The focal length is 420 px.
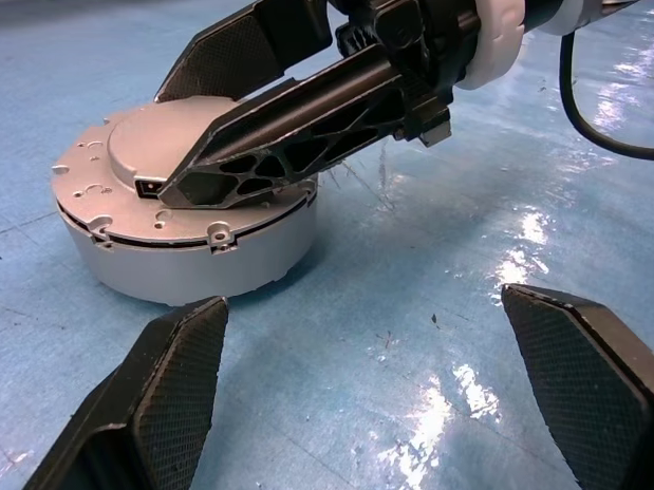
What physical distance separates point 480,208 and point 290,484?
0.457ft

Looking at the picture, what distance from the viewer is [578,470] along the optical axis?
0.07 meters

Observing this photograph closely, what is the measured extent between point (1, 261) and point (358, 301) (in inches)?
5.28

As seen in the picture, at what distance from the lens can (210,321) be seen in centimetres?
9.0

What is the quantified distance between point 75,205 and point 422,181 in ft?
0.48

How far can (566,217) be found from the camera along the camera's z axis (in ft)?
0.62

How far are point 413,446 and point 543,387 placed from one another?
44 mm

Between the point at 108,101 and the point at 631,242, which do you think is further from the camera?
the point at 108,101

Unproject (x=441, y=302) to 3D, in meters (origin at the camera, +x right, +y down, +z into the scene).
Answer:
(0.041, 0.021, 0.151)

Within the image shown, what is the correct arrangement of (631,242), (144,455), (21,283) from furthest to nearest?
1. (631,242)
2. (21,283)
3. (144,455)

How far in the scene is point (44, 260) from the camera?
0.15 metres

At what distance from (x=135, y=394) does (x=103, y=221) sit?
0.248ft

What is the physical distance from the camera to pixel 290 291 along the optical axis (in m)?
0.15

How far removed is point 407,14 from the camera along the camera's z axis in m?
0.10

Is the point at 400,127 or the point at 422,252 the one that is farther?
the point at 422,252

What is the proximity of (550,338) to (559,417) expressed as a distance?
1.5cm

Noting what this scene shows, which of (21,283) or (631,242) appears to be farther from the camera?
(631,242)

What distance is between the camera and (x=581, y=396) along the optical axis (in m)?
0.07

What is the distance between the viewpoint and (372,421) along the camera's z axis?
0.12m

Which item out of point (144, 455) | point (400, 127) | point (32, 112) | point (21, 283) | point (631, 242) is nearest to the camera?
point (144, 455)

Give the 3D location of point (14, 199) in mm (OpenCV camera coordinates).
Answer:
(-136, -20, 179)

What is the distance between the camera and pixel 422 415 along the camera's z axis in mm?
121

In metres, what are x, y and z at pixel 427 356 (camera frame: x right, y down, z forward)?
(0.033, 0.036, 0.135)
